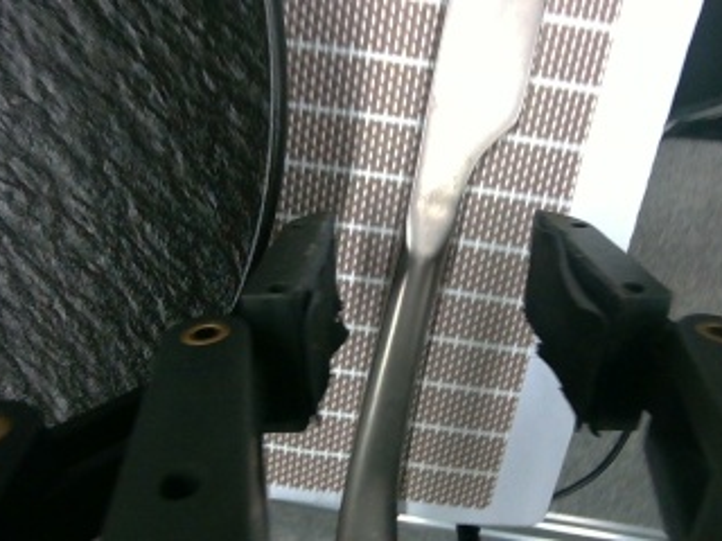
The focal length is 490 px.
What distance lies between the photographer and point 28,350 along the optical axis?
12.2cm

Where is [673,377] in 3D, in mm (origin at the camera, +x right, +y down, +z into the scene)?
(45, 15, 67)

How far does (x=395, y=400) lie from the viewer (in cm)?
10.8

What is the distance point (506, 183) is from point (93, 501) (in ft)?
0.32

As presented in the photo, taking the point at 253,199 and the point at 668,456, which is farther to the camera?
the point at 253,199

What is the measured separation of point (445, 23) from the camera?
0.10 m

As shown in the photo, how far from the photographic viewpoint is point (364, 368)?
0.13 metres

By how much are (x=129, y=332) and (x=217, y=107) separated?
2.20 inches

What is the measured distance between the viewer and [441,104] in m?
0.10

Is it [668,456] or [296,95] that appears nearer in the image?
[668,456]

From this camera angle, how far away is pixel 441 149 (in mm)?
108

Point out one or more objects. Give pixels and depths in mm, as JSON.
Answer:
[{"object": "patterned placemat", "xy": [551, 158], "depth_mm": 108}, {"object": "metal table knife", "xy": [429, 226], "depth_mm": 113}, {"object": "dark textured plate", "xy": [80, 170], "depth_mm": 111}]

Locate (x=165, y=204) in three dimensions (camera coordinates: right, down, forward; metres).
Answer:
(-0.042, -0.015, 0.110)

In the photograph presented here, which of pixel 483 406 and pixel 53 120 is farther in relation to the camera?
pixel 483 406

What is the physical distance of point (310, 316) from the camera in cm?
7.9

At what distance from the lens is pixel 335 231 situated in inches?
4.63

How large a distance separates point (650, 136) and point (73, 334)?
0.14 m

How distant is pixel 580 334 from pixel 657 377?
13mm
